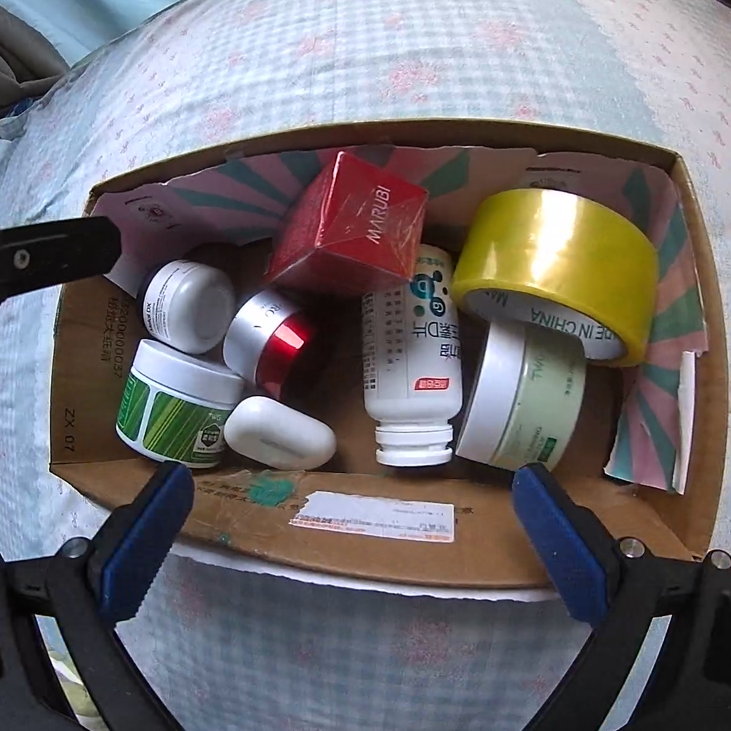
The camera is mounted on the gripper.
1. If the yellow tape roll drifted to the right in the image and the silver-and-red jar at pixel (271,338) didn't move, would the two get closer horizontally?
No.
2. Does the white bottle at pixel (412,357) fall short of being as far from the camera as the yellow tape roll?
No.
3. Where, left or right, would the yellow tape roll be in a top-bottom flipped copy of the picture?
Right.
4. Turning the photo upside down by flipping it top to bottom, on which side would the pale green tub at pixel (523,406) appear, right or left?
Right.
5. Suppose the green-striped white-lidded jar at pixel (178,406) got nudged directly away from the white bottle at pixel (412,357). Would it move to the right or left in the image?
Left.
6. Suppose a sheet of paper hides the photo's right half. Would most of the pale green tub at pixel (523,406) be hidden?
Yes.
